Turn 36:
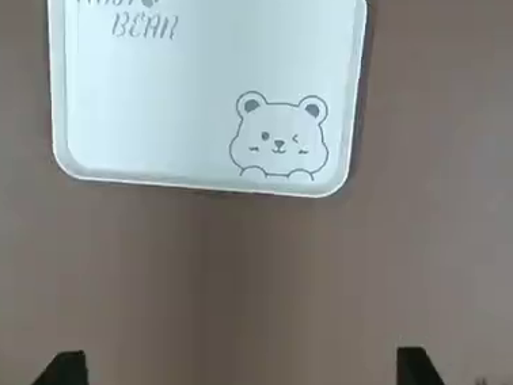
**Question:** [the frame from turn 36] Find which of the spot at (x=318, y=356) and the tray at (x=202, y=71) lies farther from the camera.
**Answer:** the spot at (x=318, y=356)

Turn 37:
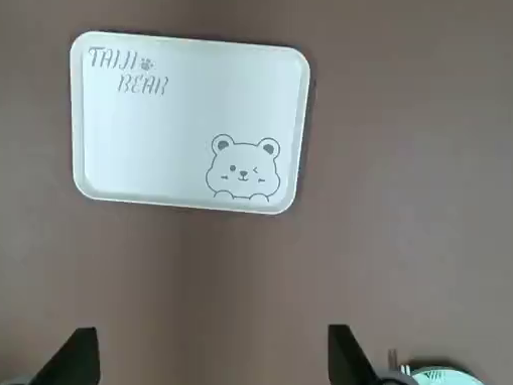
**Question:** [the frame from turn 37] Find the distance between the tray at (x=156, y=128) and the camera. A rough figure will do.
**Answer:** 523 millimeters

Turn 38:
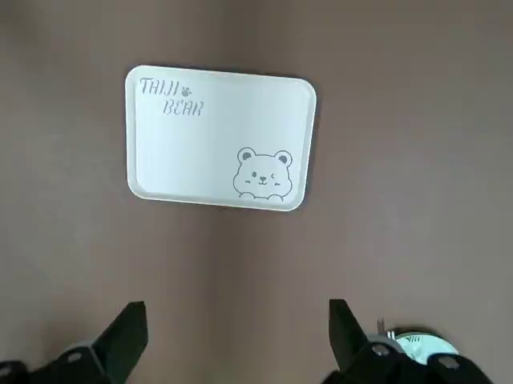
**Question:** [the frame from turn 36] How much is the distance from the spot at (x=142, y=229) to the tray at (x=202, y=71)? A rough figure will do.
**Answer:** 187 millimeters

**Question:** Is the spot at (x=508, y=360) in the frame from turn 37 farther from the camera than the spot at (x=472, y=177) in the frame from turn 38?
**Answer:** yes

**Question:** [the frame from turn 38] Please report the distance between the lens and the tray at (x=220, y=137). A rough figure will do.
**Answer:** 526 millimeters

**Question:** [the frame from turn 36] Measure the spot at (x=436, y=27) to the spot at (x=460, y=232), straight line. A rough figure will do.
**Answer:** 218 millimeters

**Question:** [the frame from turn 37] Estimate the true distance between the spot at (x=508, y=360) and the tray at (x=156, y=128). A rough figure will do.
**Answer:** 641 millimeters

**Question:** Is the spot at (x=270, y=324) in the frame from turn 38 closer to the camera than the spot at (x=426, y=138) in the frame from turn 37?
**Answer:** no

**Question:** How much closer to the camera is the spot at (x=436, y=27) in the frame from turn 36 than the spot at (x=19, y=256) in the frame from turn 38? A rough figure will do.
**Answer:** 91 millimeters

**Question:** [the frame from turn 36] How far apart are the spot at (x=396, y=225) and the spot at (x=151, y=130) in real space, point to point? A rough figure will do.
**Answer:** 280 millimeters

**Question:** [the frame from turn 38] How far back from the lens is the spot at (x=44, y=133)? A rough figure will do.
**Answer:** 534 millimeters

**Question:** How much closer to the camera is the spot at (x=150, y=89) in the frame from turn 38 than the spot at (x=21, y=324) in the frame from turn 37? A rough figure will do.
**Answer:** 91 millimeters

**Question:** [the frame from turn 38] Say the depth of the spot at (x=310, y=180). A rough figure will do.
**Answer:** 541 millimeters

